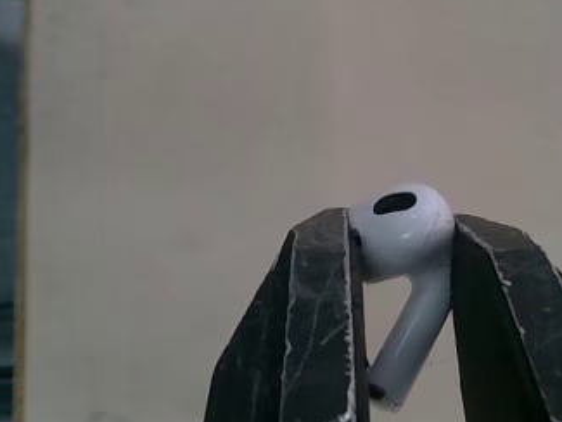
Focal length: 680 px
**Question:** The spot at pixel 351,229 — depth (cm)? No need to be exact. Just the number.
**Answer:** 9

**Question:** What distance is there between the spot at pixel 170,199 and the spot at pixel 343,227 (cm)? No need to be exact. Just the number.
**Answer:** 3

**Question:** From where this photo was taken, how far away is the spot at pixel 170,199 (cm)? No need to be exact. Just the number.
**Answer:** 11

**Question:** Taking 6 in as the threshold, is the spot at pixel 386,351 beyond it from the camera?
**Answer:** nope

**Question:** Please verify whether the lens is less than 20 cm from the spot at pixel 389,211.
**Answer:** yep

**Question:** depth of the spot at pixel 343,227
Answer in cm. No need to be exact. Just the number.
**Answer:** 9

